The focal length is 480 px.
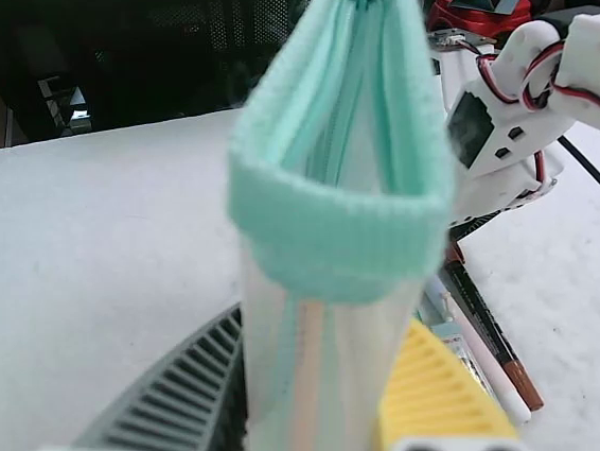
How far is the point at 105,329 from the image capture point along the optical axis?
28.8 centimetres

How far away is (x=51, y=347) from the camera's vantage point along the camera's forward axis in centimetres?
28.0

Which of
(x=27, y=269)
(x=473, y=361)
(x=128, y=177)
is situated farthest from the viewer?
(x=128, y=177)

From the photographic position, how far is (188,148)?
427 millimetres

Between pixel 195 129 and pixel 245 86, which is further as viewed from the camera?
pixel 245 86

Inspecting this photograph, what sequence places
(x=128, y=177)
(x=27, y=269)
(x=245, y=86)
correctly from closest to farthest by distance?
1. (x=27, y=269)
2. (x=128, y=177)
3. (x=245, y=86)

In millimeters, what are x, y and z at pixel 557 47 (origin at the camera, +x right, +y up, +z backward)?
(104, 72, -193)

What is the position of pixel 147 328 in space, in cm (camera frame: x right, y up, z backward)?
(-9.1, -6.1, -28.8)

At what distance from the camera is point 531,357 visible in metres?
0.274

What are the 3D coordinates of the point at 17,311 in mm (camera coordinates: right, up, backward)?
(-175, -53, -298)

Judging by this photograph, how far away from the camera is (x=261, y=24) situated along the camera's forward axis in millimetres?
561

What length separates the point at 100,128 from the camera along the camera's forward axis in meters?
0.658

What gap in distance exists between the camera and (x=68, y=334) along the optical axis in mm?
286

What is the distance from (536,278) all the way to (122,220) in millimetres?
293

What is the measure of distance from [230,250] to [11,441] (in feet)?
0.529

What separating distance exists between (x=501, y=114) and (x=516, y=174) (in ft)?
0.147

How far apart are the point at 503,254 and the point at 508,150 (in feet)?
0.391

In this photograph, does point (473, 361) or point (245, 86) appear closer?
point (473, 361)

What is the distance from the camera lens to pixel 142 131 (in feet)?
1.469

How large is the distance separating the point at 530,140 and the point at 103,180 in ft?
1.041

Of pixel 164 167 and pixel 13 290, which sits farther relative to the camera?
pixel 164 167

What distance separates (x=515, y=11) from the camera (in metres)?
1.404

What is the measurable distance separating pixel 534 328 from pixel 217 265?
202mm
